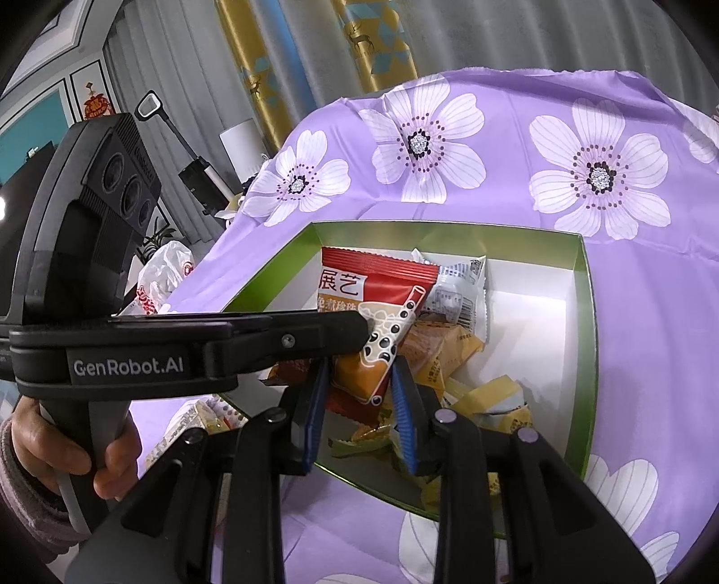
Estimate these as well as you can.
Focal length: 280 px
### Distance, pixel <551, 306> to the red snack packet at <378, 283> (mm)? (Use 'missing' if it's out of view.)
~176 mm

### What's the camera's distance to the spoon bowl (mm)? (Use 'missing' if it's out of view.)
missing

### Which sits further from the lens, pixel <488, 144> or pixel <184, 403>?
pixel <488, 144>

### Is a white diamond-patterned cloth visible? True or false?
false

### Find a green-rimmed white box and give the pixel. (Use 'missing' if it's out of view.)
<584, 279>

### Are the camera and the white packet at <459, 288> less than 90 mm apart? True or false? (Use 'missing' if it's out of view.)
false

